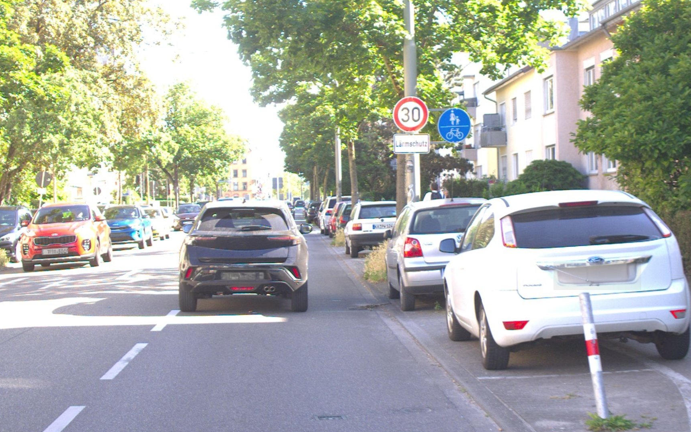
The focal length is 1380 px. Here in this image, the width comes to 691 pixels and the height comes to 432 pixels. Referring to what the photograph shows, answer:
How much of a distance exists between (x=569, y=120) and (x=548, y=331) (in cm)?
5166

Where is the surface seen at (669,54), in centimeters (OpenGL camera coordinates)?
(505, 250, -2150)

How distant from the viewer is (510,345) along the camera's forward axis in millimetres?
11388

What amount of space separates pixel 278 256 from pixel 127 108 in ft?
134

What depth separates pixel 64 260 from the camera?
3335 centimetres

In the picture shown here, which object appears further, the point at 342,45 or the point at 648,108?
the point at 342,45

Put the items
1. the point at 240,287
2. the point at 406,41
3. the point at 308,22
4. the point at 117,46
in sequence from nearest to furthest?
the point at 240,287
the point at 308,22
the point at 406,41
the point at 117,46

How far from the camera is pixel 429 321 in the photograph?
16.9 meters

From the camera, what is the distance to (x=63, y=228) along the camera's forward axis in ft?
109

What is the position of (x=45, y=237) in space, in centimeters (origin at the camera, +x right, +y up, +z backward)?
(-727, -52, -3334)

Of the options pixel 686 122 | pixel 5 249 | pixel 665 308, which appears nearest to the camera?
pixel 665 308

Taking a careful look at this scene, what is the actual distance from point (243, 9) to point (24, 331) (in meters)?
9.25

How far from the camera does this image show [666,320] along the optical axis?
1105 centimetres

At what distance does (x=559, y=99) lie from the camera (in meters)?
64.3

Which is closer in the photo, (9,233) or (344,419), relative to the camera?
(344,419)

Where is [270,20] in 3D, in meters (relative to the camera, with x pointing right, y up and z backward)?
(-1.23, 3.18, -22.59)

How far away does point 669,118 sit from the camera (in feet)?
66.1

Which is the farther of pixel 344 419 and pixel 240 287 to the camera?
pixel 240 287

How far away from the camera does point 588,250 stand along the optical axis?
11081 mm

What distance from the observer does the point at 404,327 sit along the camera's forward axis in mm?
16429

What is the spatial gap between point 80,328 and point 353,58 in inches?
417

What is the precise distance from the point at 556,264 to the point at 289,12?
1232 cm

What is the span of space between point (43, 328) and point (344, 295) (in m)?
6.28
